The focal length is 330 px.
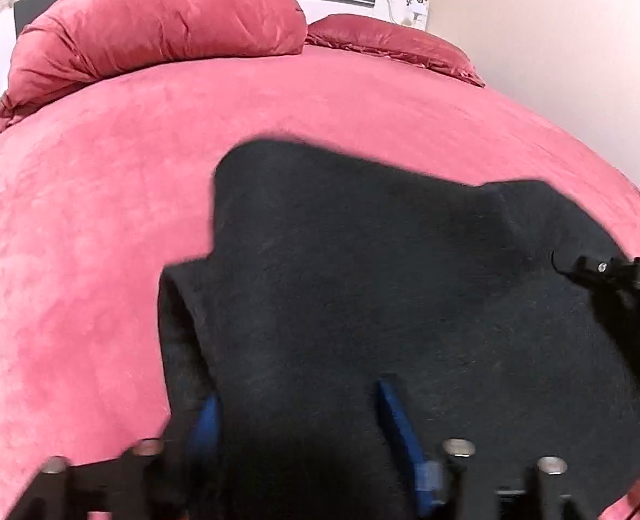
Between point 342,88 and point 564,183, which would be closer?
point 564,183

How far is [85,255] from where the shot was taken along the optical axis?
0.661ft

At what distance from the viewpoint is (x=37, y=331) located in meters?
0.143

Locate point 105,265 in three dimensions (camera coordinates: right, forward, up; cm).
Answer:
(-14.8, 19.7, -0.1)

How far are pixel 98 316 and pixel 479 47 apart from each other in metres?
2.113

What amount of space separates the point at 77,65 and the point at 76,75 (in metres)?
0.024

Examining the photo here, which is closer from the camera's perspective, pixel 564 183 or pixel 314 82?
pixel 564 183

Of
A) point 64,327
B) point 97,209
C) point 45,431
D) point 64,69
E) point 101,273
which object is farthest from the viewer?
point 64,69

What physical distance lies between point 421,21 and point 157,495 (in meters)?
2.341

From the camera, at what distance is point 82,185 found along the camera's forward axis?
10.33 inches

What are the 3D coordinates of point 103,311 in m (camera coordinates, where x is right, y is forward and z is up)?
(-0.128, 0.165, -0.028)

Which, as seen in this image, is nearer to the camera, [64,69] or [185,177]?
[185,177]

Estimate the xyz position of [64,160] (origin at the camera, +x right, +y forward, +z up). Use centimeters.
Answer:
(-29.8, 29.9, 12.9)

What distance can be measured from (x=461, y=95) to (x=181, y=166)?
74.6 cm

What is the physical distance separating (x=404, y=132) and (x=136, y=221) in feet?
1.140

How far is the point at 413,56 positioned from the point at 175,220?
1092 millimetres

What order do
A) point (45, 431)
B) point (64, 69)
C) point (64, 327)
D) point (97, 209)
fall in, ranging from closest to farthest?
1. point (45, 431)
2. point (64, 327)
3. point (97, 209)
4. point (64, 69)

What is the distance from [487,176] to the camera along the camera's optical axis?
37.1 centimetres

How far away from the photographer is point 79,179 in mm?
269

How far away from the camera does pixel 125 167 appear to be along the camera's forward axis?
28.7cm

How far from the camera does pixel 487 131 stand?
1.733ft

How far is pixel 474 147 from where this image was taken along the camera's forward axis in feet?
1.436

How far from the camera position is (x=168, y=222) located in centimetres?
23.5
